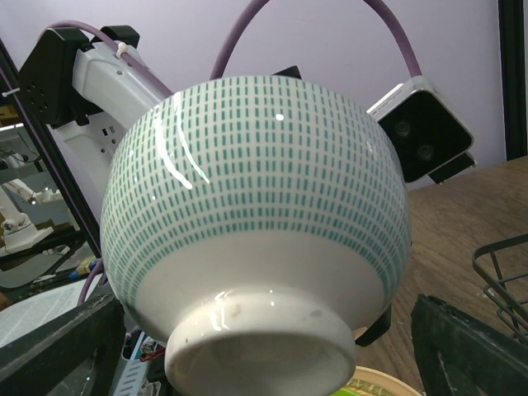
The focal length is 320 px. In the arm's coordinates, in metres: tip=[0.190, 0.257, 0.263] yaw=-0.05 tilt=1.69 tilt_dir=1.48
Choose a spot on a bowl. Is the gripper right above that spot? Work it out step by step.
Bowl: pixel (256, 227)
Spot straight below the gripper: (267, 314)
Gap right in the image ≈ 0.007 m (measured in the arm's xy plane; from this camera angle, the point appears left of the landing spot)
Gap up in the image ≈ -0.015 m (measured in the arm's xy plane; from this camera angle, the point appears above the landing spot)
Image right, in the arm's axes = (cos(yaw), sin(yaw)) = (cos(-0.05), sin(-0.05)) = (0.999, -0.050)
Image up, in the arm's axes = (-sin(yaw), cos(yaw)) = (0.050, 0.999)
Move = gap right · image right + gap up · image up = 0.007 · (0.999, -0.050) + (-0.015) · (0.050, 0.999) = (0.006, -0.015) m
New position = tip + move = (0.190, 0.257) + (0.006, -0.015) = (0.196, 0.242) m
Distance to move = √(0.006² + (-0.015)²) = 0.016 m
Lined up (within 0.02 m)? 0.016 < 0.02, so yes
